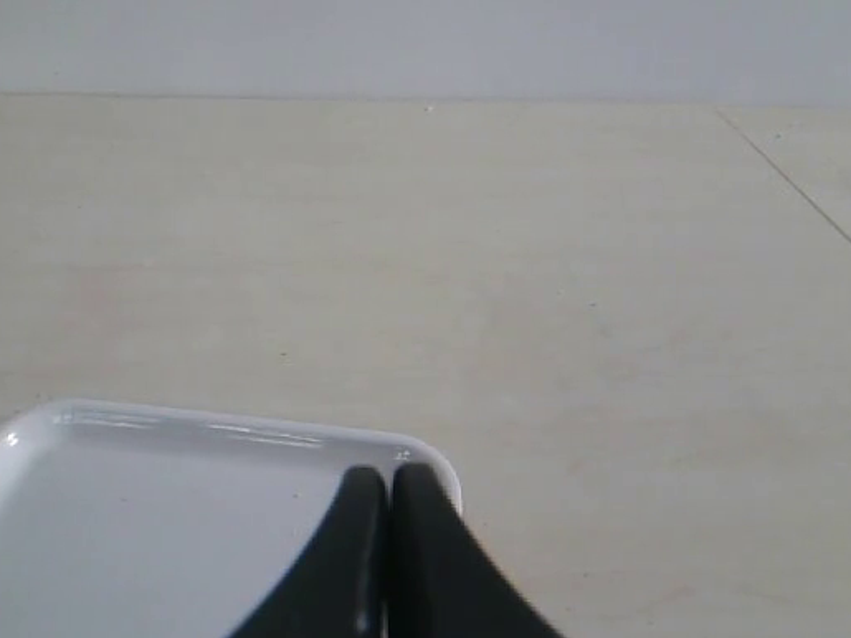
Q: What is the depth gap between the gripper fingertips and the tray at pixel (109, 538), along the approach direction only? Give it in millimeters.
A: 163
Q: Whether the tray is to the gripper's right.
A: no
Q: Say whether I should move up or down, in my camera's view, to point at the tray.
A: down
